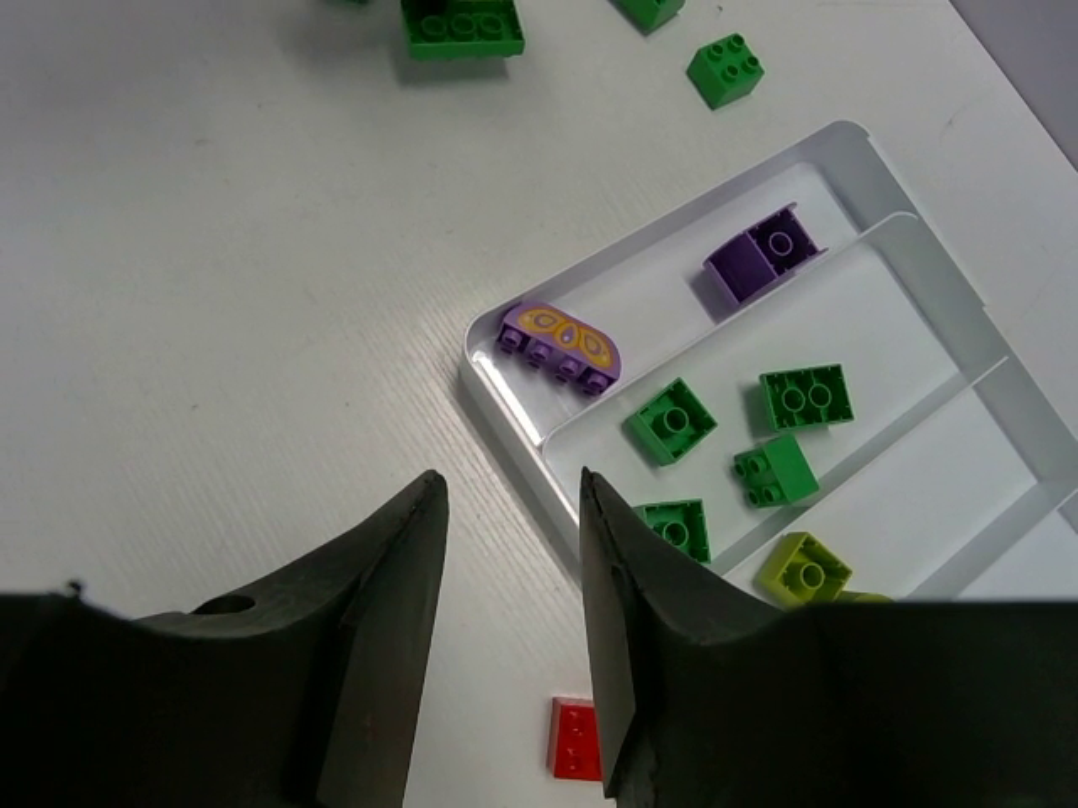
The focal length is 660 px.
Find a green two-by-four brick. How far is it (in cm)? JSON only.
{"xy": [725, 71], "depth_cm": 38.8}
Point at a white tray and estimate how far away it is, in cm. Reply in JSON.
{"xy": [945, 500], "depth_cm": 37.7}
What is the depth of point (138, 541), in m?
0.303
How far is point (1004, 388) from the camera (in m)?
0.379
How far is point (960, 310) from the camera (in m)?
0.377
